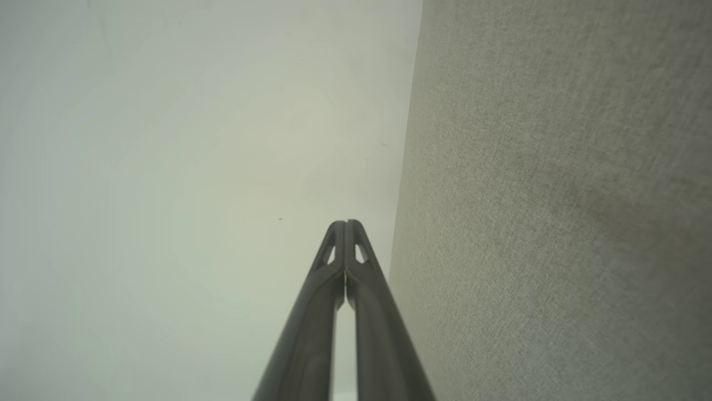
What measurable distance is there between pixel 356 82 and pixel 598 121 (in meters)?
0.420

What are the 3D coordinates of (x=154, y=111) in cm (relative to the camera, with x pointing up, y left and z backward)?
(18.2, 33.6, -43.9)

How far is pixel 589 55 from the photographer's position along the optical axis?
12.2 cm

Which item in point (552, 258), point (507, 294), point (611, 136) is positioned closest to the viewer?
point (611, 136)

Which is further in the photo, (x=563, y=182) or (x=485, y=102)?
(x=485, y=102)

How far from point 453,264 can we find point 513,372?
0.327 ft

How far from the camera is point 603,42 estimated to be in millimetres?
115

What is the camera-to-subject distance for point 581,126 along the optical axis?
128 mm

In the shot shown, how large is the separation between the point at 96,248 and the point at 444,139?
680 mm

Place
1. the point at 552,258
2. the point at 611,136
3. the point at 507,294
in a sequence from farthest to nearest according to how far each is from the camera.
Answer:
the point at 507,294 → the point at 552,258 → the point at 611,136

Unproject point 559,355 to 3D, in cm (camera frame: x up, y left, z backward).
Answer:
(-7.2, -10.9, -14.3)

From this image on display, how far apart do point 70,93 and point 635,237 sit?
0.684 m

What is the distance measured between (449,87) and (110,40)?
498mm

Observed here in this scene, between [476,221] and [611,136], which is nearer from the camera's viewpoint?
[611,136]

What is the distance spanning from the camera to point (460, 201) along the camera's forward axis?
24.0 centimetres

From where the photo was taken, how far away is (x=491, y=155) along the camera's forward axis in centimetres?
19.5

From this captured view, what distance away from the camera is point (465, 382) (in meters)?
0.233

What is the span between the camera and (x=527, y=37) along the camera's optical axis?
0.159 m

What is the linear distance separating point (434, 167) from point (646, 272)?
213 millimetres

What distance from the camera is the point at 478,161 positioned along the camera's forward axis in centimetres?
21.1

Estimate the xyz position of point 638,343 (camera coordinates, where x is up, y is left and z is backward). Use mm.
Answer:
(-50, -116, -106)

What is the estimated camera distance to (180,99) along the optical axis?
1.456ft
